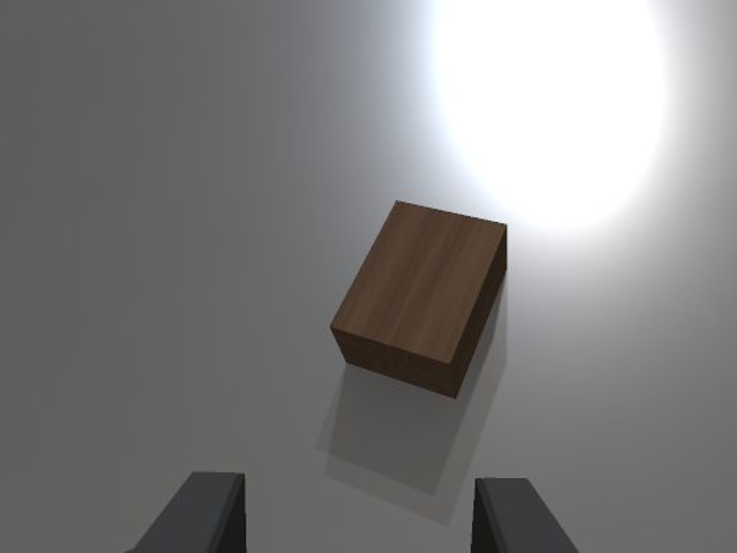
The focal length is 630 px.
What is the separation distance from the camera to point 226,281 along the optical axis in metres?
0.193

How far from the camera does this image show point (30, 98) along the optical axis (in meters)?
0.272

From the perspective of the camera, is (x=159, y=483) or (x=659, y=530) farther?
(x=159, y=483)

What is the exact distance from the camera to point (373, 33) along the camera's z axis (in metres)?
0.253

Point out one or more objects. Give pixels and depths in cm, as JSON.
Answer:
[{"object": "block", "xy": [423, 297], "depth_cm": 15.3}]

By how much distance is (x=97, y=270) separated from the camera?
0.206 meters

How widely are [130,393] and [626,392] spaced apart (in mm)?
131

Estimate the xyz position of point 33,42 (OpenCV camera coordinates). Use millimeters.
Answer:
(-161, -112, 300)

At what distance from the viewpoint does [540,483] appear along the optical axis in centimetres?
14.1

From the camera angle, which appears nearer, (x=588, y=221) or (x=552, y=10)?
(x=588, y=221)

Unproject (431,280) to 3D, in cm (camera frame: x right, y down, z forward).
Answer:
(1.6, 0.1, 15.5)

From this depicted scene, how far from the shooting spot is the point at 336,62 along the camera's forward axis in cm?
24.6

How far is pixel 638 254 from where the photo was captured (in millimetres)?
171

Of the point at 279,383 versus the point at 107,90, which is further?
the point at 107,90

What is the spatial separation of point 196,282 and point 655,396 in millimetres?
133

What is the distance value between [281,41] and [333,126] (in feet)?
0.206

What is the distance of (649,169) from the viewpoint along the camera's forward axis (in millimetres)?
187

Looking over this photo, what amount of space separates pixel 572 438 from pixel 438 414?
3.2cm
